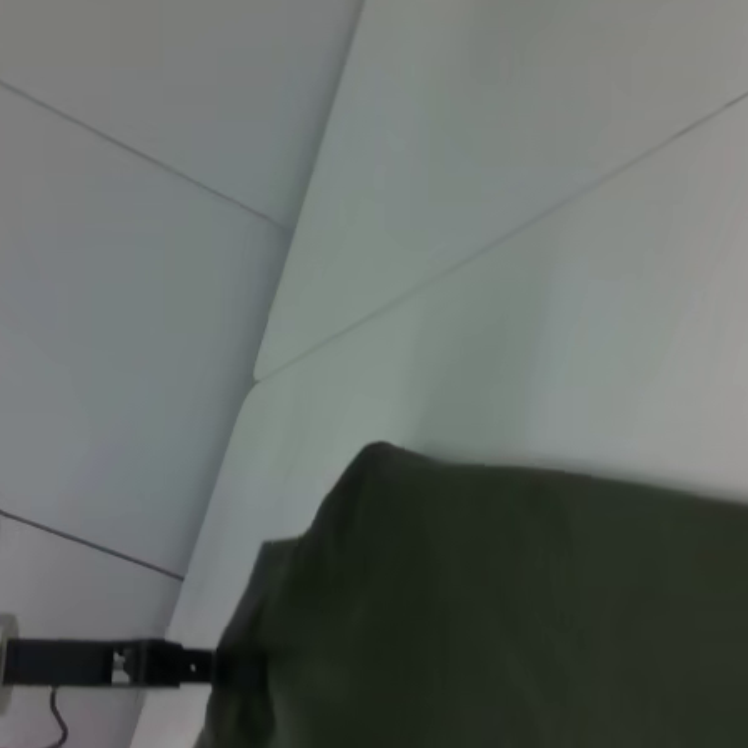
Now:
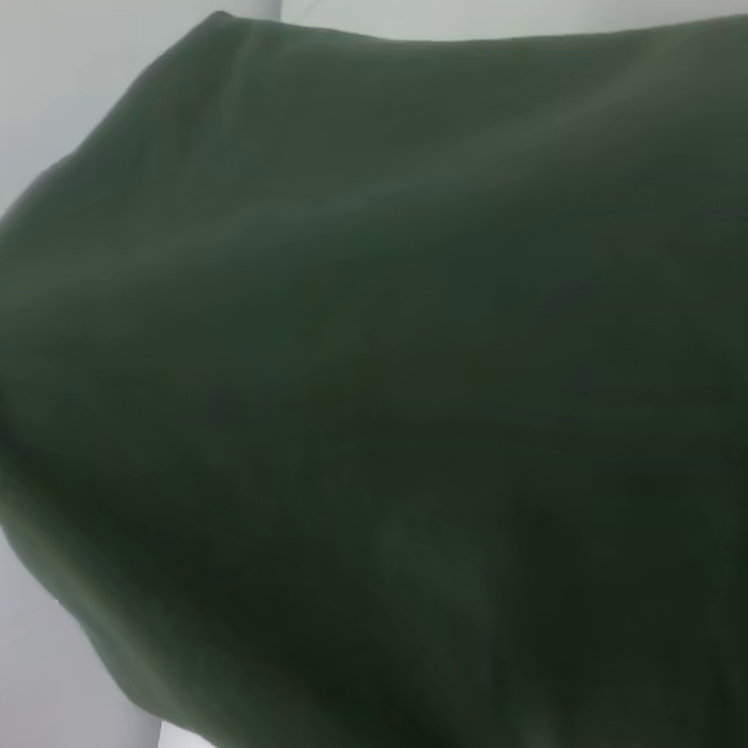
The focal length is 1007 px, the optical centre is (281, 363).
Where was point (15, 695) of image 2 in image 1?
out of view
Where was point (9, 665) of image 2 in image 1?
out of view
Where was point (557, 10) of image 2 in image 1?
[440, 430]
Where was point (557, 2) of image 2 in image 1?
[440, 425]
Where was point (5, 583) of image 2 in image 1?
out of view
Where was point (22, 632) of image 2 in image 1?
out of view
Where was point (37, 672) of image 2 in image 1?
out of view
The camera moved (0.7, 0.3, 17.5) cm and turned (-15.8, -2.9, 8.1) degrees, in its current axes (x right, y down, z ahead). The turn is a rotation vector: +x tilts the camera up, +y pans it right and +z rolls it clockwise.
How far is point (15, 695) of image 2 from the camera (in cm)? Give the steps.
Same point in image 1: out of view, so can't triangulate
Estimated depth ≈ 76.6 cm
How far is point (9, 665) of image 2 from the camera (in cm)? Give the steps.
Same point in image 1: out of view, so can't triangulate
Estimated depth ≈ 76.4 cm
